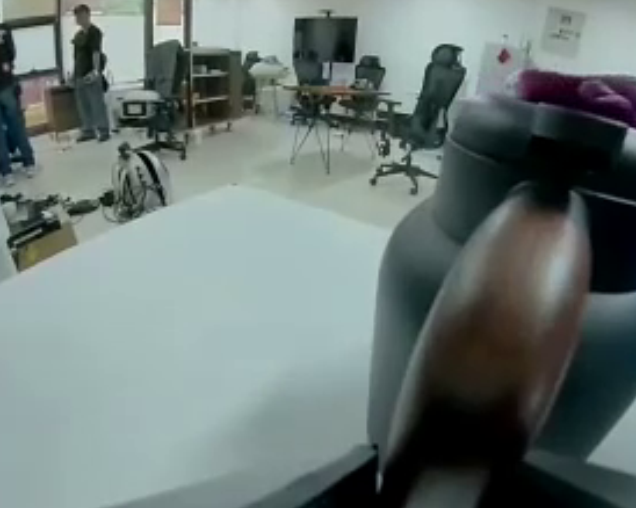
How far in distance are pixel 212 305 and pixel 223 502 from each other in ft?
1.014

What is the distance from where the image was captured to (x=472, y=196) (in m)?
0.109

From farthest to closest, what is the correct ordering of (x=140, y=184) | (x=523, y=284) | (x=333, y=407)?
1. (x=140, y=184)
2. (x=333, y=407)
3. (x=523, y=284)

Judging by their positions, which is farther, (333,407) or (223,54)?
(223,54)

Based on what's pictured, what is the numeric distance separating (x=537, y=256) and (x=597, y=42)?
4954 mm

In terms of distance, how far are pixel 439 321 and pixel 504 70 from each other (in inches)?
187.45

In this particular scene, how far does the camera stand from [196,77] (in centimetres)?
413.6

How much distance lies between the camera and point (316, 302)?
368mm

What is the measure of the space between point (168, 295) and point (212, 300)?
5.2 centimetres

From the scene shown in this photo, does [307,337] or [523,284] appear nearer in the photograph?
[523,284]

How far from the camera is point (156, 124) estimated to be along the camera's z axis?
3.451 meters

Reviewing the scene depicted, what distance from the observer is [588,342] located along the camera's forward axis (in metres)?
0.090

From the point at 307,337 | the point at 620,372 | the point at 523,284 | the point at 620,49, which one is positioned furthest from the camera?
the point at 620,49

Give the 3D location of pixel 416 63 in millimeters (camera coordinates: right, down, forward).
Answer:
(1226, -2622, 4365)

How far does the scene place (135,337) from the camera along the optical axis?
0.328 metres

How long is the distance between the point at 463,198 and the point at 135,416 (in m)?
0.277

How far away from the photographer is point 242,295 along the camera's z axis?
381 mm

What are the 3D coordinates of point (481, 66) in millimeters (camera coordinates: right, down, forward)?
(1915, -2411, 3797)

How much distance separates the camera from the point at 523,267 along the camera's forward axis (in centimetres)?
6.6

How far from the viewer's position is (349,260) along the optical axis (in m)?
0.437

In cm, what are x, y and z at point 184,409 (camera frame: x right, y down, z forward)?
(-10.6, 11.6, 25.9)

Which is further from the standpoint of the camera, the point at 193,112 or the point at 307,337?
the point at 193,112

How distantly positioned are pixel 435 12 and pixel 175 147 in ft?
11.889
